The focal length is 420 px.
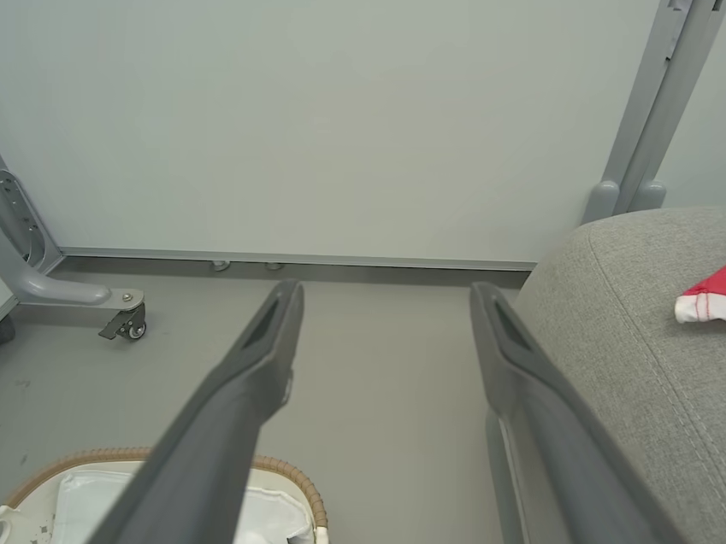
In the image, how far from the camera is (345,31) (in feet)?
1.67

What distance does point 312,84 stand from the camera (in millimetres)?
554

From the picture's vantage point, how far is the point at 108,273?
0.85 metres

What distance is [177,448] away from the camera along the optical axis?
67 mm

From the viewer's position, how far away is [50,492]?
39.1 cm

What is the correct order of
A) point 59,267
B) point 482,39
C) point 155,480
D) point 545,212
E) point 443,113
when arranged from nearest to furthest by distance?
point 155,480
point 482,39
point 443,113
point 545,212
point 59,267

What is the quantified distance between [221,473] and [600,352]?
289mm

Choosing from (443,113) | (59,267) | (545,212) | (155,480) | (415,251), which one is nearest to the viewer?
(155,480)

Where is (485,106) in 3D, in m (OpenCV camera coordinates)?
(0.165, -0.223, 0.553)

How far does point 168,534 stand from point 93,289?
2.448 feet

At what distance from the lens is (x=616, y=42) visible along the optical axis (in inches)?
19.29

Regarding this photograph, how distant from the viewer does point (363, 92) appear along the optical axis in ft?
1.82

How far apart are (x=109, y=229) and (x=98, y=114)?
0.717ft

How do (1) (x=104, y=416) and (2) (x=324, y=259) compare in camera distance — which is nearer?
(1) (x=104, y=416)

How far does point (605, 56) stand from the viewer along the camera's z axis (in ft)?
1.65

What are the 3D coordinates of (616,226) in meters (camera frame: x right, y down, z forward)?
(0.218, -0.039, 0.354)

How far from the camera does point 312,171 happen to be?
638 millimetres

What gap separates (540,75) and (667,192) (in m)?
0.28

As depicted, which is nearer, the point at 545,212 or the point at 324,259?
the point at 545,212

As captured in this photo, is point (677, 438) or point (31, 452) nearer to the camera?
point (677, 438)

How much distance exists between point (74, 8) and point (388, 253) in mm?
554

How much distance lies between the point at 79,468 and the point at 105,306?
33.3cm

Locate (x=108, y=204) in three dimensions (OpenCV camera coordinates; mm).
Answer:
(-432, -115, 711)
